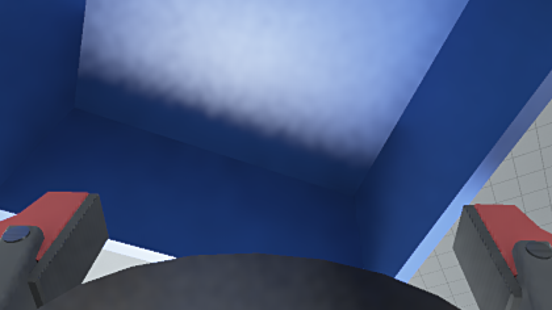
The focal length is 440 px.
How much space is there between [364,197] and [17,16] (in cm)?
12.9

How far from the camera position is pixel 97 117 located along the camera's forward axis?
0.568 ft

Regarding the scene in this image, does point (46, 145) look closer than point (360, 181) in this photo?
Yes

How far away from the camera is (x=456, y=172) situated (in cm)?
11.8

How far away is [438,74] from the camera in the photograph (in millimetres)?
147

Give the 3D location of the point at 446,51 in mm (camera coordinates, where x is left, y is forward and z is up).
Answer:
(-57, 147, 34)

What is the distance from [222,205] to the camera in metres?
0.157

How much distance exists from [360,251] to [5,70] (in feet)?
0.408

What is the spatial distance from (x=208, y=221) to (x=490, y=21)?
0.348 feet

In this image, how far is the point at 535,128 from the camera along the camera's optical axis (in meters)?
0.170

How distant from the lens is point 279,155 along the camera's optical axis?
0.180m

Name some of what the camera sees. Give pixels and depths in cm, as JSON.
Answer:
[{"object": "bin", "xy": [274, 70], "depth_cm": 16.0}]

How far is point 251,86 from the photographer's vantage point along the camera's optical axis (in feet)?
0.538

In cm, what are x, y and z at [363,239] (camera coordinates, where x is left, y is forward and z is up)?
(-3.3, 16.5, -3.2)

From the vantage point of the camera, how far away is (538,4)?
0.106m

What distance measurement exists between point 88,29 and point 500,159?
0.447 ft
